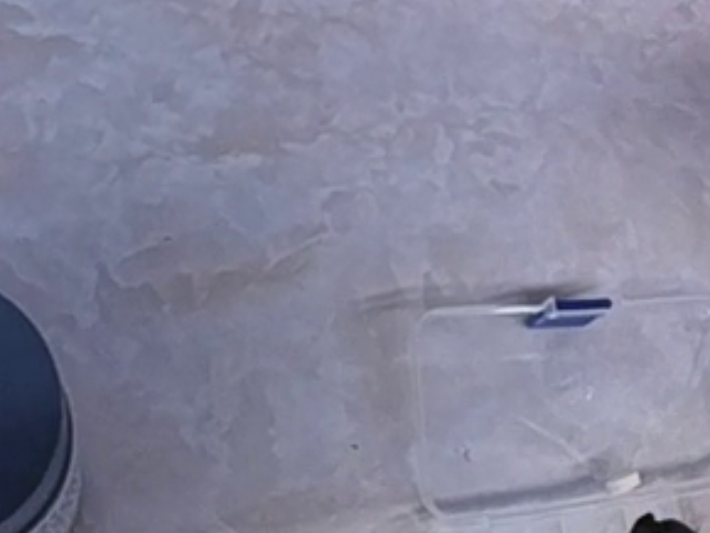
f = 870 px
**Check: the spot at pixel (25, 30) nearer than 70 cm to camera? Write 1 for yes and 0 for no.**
1

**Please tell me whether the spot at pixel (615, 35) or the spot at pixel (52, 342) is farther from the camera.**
The spot at pixel (615, 35).

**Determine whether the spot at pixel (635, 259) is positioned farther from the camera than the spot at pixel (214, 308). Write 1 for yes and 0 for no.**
1

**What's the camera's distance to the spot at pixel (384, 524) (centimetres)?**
About 26.0 cm.

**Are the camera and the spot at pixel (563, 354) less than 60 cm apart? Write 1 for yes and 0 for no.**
1

